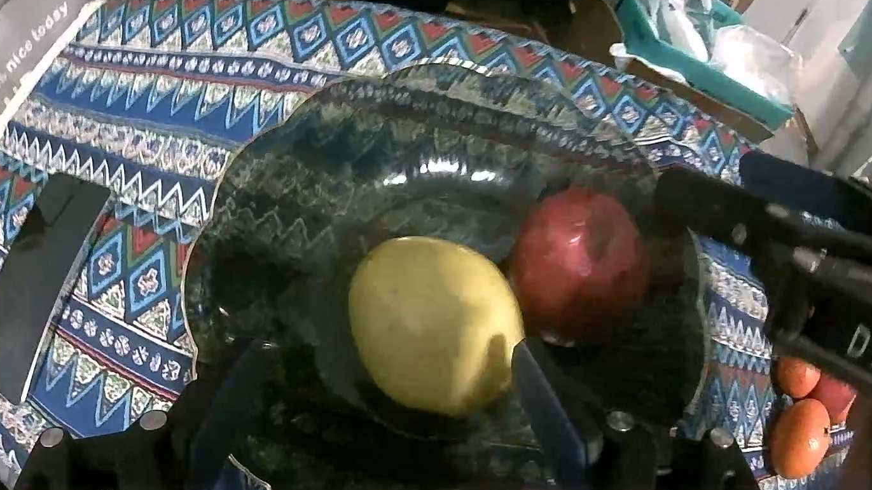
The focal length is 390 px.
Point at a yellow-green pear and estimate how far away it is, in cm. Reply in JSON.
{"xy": [433, 323], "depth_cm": 13.2}
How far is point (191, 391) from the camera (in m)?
0.076
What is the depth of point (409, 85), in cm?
20.4
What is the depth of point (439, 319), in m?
0.132
